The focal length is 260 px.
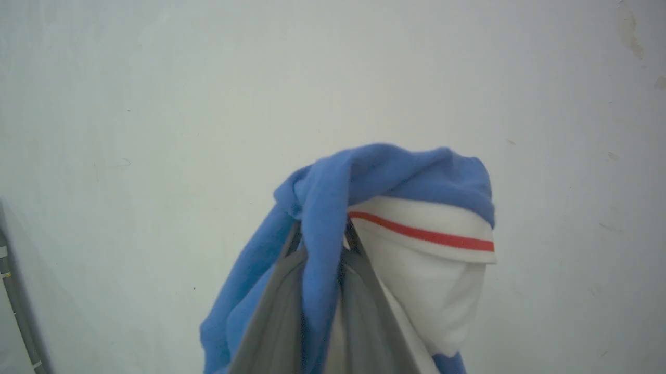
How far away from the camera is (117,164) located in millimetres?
492

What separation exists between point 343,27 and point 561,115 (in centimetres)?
32.4

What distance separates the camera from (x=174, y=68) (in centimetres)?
46.5

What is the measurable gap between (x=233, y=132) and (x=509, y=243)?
1.548ft

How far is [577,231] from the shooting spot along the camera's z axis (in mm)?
327

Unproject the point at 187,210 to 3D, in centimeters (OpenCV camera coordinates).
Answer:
(-25.3, 5.2, 45.2)

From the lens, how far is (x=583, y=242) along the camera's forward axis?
325 millimetres

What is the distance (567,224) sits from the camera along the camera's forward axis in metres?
0.330

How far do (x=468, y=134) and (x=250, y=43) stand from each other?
374mm

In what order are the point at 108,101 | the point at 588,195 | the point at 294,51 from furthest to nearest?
1. the point at 108,101
2. the point at 294,51
3. the point at 588,195

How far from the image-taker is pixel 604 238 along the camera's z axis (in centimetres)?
31.5

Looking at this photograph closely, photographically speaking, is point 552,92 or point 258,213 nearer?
point 552,92

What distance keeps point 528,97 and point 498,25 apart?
0.104 meters

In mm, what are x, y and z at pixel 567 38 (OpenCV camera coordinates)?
(303, -182, 309)

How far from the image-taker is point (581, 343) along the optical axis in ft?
1.109

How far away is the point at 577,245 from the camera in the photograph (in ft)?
1.077

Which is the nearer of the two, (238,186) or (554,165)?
(554,165)
